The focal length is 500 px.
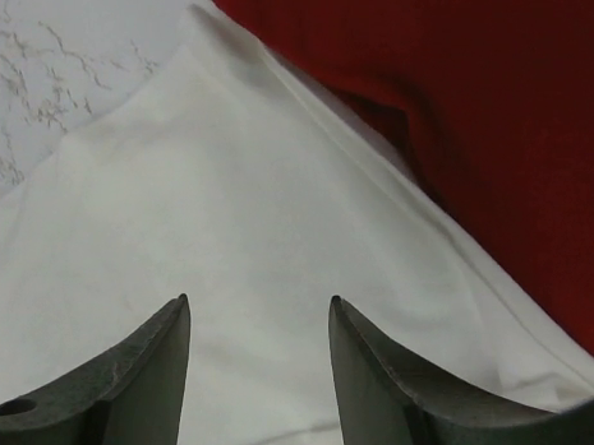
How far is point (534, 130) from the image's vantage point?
0.173m

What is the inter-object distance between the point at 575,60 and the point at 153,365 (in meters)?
0.160

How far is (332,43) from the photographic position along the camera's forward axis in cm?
19.5

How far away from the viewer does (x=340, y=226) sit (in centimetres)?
23.1

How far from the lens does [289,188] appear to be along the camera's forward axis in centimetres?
23.9

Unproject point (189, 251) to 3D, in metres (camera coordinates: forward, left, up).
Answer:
(0.265, 0.058, -0.016)

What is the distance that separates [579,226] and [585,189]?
12 mm

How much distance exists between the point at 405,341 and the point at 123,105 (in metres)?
0.193

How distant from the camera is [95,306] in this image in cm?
29.6

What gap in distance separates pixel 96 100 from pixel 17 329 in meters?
0.170

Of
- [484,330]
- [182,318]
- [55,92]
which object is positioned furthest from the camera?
[55,92]

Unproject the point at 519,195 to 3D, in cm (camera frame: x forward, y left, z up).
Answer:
(17.7, -7.6, 0.9)

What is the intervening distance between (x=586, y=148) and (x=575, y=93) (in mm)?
18

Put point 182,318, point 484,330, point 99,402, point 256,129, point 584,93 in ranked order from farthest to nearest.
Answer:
point 256,129 → point 484,330 → point 584,93 → point 182,318 → point 99,402

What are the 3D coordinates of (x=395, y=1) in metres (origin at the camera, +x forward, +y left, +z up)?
(0.180, -0.034, 0.077)

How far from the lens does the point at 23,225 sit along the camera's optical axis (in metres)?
0.314

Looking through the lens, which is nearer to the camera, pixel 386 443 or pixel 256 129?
pixel 386 443

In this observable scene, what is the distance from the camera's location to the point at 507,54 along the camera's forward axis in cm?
17.3

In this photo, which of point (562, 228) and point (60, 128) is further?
point (60, 128)

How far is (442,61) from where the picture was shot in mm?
179

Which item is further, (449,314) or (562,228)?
(449,314)

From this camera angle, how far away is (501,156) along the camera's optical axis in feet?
0.582

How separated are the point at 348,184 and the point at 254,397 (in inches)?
4.78
